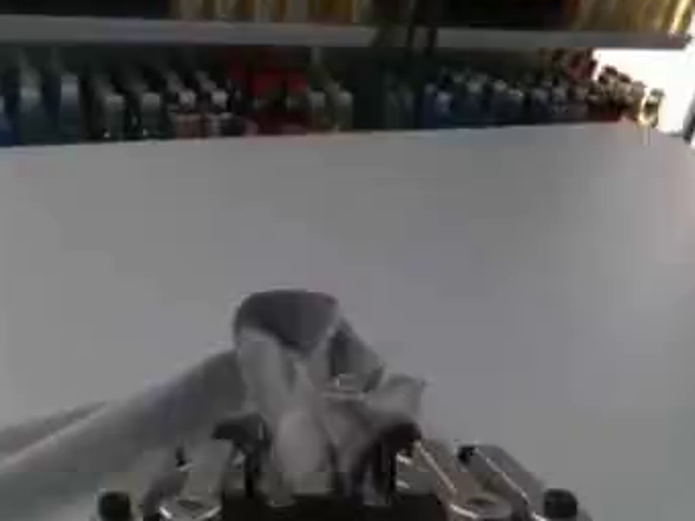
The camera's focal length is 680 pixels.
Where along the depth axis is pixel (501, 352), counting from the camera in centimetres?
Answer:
39.1 cm.
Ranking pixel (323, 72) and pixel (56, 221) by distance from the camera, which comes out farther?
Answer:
Pixel (323, 72).
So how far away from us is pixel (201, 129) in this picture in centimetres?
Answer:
134.7 cm.
